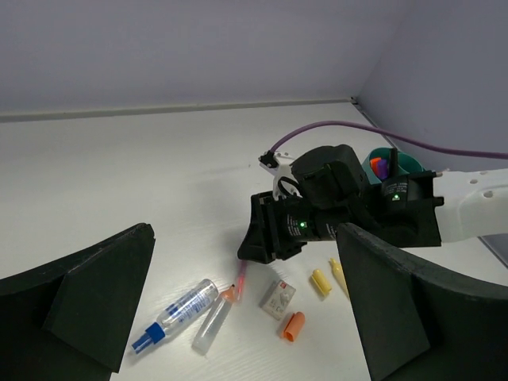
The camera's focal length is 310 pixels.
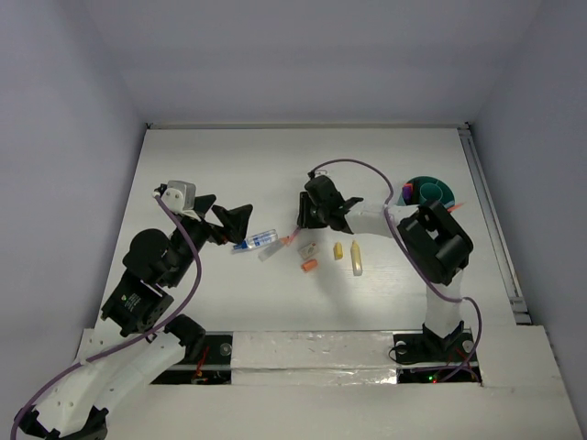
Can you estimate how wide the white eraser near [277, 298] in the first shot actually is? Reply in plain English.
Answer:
The breadth of the white eraser near [277, 298] in the first shot is about 40 mm.
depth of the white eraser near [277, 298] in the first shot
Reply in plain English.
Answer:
Looking through the camera, the white eraser near [277, 298] in the first shot is about 470 mm away.
